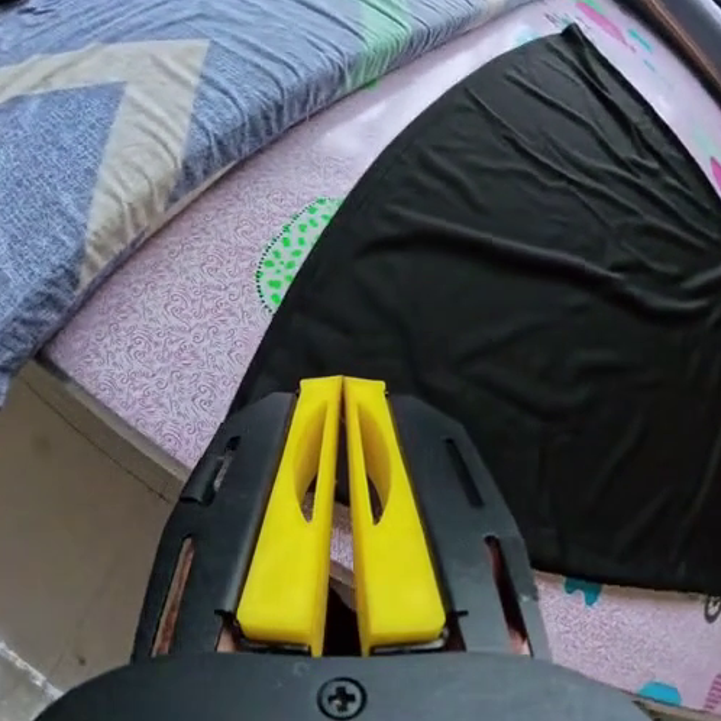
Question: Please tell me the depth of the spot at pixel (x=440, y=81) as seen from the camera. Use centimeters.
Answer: 49.8 centimeters

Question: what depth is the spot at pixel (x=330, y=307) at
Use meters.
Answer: 0.352 meters

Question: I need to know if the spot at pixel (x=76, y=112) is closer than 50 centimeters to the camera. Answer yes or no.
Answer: yes

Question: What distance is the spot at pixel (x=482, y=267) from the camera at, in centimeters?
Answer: 40.5 centimeters

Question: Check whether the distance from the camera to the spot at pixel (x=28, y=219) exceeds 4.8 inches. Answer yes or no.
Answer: yes

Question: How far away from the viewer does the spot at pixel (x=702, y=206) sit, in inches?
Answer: 21.9 inches

